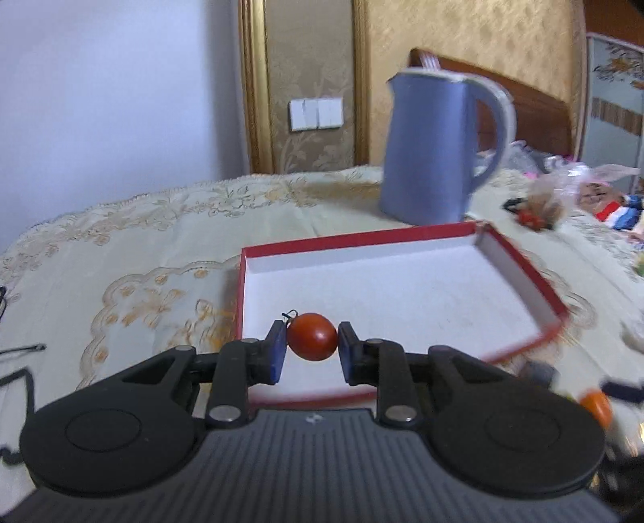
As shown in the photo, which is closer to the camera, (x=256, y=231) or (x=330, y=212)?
(x=256, y=231)

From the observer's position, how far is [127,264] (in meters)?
0.360

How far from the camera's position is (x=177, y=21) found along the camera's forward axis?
0.596 metres

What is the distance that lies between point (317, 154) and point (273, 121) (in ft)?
0.591

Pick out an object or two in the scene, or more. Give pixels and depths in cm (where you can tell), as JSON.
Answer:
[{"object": "red box", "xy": [519, 252]}, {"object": "red cherry tomato", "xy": [312, 336], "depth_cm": 13.2}]

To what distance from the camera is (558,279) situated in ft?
1.008

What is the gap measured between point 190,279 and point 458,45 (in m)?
1.369

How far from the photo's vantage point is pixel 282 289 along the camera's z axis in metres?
0.314

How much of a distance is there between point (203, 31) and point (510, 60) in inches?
60.53

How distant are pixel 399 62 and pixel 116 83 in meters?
0.946

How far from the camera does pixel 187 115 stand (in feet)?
2.484

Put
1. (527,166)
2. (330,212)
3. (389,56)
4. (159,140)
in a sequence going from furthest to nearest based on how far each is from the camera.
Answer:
(527,166)
(389,56)
(159,140)
(330,212)

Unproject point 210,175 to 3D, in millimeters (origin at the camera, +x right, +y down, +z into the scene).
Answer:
(-322, -247, 877)

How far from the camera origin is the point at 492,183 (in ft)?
1.987

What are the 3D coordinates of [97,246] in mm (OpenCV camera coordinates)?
(-358, -14, 403)

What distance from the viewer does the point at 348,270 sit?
1.102 feet

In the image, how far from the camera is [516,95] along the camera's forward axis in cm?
113.8

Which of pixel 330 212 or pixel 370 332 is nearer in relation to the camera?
pixel 370 332
